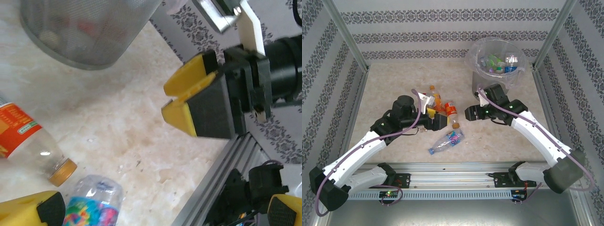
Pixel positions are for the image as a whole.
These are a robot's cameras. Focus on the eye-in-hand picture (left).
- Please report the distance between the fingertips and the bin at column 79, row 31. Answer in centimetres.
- About 35.8 cm.
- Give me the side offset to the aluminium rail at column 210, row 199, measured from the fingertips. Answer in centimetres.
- Right 10.3 cm.
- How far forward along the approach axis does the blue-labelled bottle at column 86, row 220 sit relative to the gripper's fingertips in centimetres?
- About 10.0 cm.
